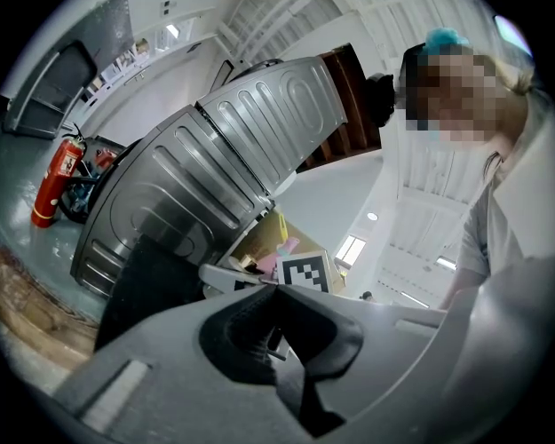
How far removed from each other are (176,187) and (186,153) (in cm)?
12.1

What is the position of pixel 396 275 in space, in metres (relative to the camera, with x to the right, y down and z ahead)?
(4.099, 1.866, 3.558)

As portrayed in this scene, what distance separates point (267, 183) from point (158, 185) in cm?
42.9

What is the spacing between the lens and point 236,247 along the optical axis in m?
0.92

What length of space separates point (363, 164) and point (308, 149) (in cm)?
142.4

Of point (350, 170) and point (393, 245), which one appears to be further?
point (393, 245)

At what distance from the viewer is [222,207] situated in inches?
19.86

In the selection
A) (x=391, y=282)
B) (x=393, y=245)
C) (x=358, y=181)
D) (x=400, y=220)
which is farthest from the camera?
(x=391, y=282)

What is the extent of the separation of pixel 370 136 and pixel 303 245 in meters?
1.83

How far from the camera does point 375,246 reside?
1.71m

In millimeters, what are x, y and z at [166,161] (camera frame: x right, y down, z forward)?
(-359, -196, 336)

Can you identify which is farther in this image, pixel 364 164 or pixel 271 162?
pixel 364 164

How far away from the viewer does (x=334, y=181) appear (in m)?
1.69

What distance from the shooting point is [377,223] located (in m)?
1.88

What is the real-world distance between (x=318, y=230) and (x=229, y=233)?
3.415ft

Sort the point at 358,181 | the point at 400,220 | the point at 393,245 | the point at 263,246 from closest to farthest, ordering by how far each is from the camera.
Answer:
the point at 263,246 < the point at 358,181 < the point at 400,220 < the point at 393,245

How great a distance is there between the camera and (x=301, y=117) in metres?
0.57

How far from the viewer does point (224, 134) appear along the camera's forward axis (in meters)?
0.41

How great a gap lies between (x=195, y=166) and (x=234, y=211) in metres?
0.23

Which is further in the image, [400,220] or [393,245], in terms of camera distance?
[393,245]

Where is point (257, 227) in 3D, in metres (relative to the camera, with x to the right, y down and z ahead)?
(-0.141, 0.040, 0.913)

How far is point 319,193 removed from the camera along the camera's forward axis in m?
1.72

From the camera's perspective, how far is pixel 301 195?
1869mm
